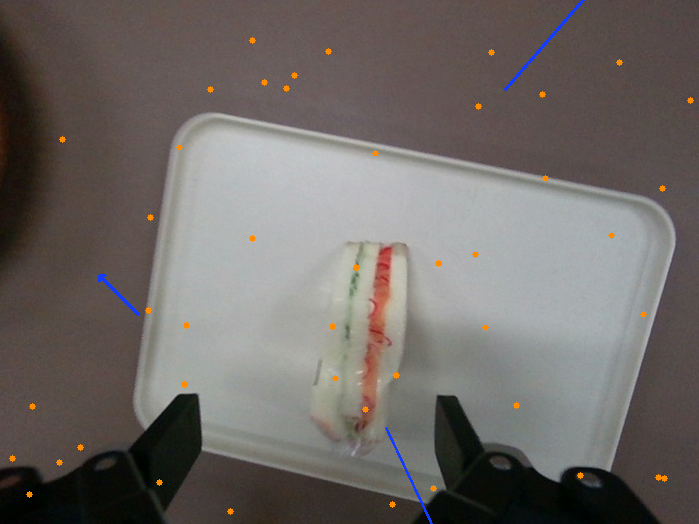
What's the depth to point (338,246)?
0.331 m
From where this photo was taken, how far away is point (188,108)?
0.332 m
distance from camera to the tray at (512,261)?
0.323 m
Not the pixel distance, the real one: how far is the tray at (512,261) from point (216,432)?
0.276 m
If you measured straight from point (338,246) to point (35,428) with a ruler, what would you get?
0.309 m
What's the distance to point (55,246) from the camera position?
0.349 m
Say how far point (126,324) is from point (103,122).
0.165 m
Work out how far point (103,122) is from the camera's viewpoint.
0.337 m
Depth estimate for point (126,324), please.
0.352 m
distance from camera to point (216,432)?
0.351 m
